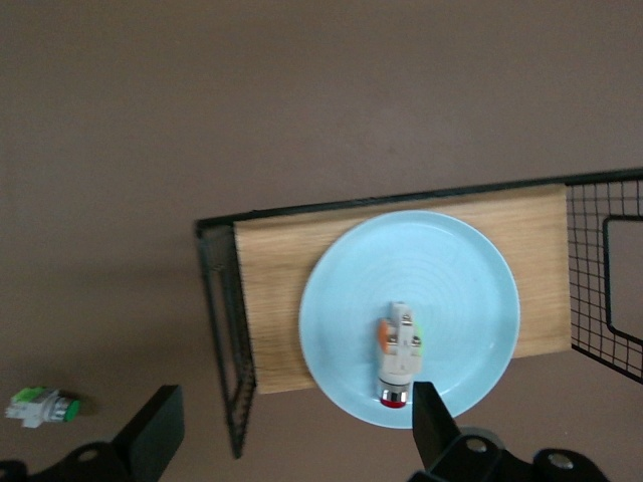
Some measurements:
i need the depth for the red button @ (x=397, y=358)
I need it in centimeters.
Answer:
~33.3 centimeters
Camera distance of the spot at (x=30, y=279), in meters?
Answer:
~0.468 meters
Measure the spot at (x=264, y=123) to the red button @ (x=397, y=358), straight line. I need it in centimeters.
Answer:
~30.9 centimeters
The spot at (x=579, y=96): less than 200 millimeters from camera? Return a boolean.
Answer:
false
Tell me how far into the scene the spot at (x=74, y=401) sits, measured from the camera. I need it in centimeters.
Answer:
~47.8 centimeters
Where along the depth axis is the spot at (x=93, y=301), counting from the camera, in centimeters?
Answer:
~47.6 centimeters
